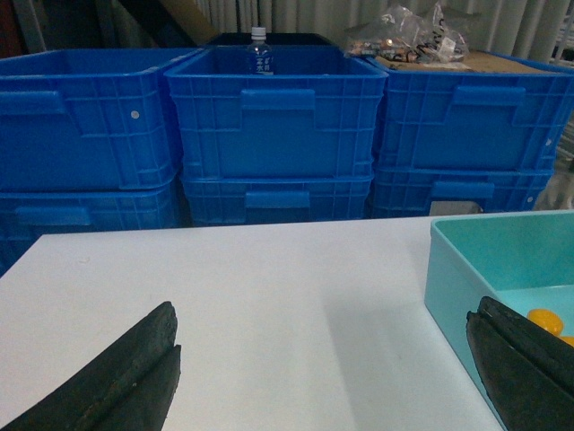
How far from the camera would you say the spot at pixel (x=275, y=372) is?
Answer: Depth: 329 millimeters.
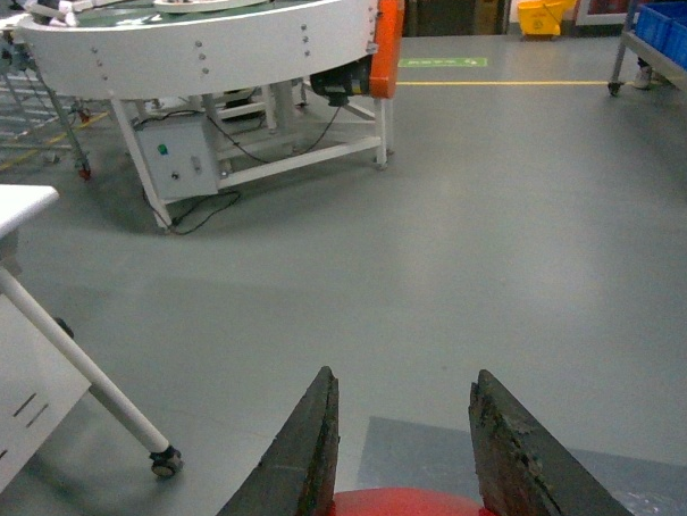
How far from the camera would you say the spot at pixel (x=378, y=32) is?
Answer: Depth: 1936 millimeters.
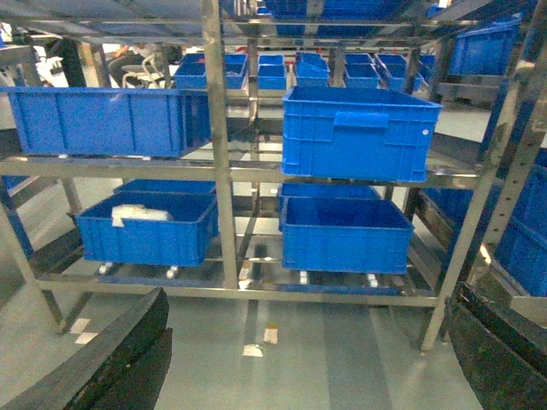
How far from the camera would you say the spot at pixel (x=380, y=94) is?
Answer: Depth: 1054 millimeters.
